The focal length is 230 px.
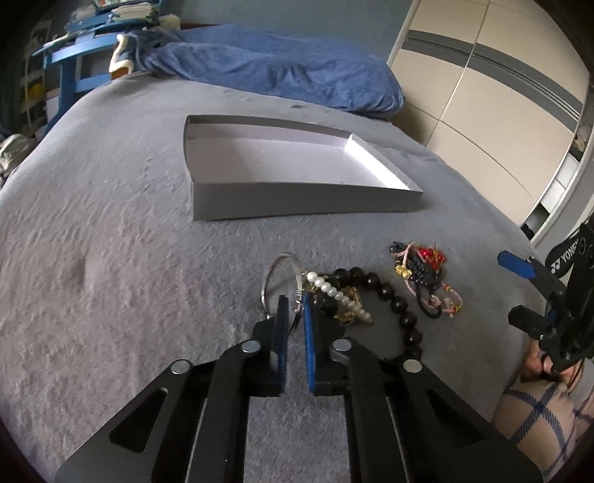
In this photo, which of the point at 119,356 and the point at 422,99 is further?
the point at 422,99

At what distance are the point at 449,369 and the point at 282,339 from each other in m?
0.149

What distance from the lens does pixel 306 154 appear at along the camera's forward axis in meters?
0.324

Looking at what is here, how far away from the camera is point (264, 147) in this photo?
0.303 m

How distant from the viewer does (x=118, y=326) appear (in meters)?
0.095

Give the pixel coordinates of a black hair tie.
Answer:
(423,277)

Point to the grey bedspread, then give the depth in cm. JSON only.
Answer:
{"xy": [111, 242], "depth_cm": 13.0}

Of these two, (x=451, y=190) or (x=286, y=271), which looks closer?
(x=286, y=271)

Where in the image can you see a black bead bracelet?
(394, 301)

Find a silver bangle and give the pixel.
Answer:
(276, 272)

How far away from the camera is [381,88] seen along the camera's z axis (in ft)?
2.768

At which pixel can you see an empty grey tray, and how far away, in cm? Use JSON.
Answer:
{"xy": [297, 201], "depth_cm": 19.7}

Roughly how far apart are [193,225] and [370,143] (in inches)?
20.60

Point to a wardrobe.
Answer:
[501, 93]

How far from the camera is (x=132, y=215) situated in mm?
153

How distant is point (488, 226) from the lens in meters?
0.425

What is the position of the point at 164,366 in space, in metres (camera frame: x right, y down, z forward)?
(-0.068, 0.062, 0.091)

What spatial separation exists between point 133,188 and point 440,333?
0.309 m

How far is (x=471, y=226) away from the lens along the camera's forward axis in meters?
0.372

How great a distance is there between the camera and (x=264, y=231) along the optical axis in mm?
185

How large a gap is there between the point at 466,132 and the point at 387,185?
133.2 cm

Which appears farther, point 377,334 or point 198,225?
point 198,225

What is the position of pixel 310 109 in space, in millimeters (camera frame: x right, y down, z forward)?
(45, -445, 655)
